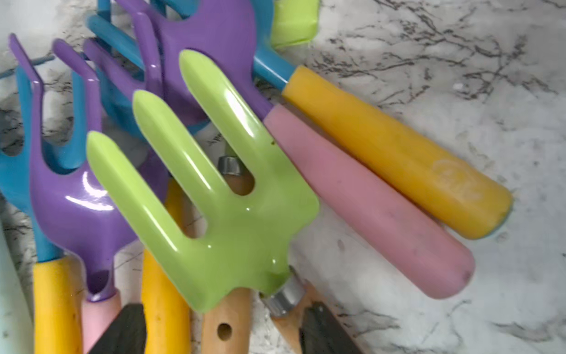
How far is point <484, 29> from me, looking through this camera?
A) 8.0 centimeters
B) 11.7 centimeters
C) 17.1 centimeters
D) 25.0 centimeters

C)

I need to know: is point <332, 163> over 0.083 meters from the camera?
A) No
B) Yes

B)

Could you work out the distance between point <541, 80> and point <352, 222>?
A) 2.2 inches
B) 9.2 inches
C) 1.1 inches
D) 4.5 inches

D)

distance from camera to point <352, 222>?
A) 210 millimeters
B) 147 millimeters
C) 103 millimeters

B)

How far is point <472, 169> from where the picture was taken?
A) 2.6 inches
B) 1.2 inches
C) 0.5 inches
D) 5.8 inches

D)

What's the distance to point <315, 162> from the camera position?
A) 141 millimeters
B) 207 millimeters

A)

